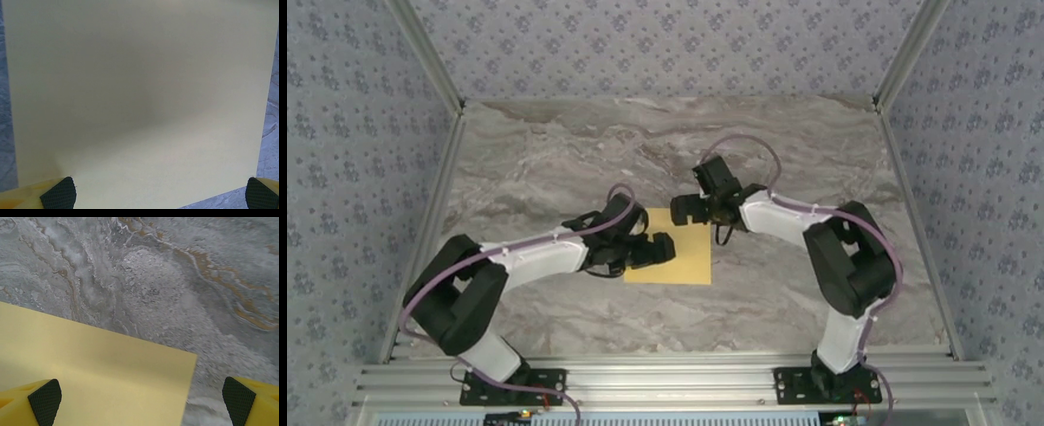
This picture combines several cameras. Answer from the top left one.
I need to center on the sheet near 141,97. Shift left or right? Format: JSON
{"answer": "left"}
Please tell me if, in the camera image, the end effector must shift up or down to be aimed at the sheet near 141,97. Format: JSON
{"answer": "up"}
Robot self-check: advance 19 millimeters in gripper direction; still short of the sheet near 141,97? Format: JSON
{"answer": true}
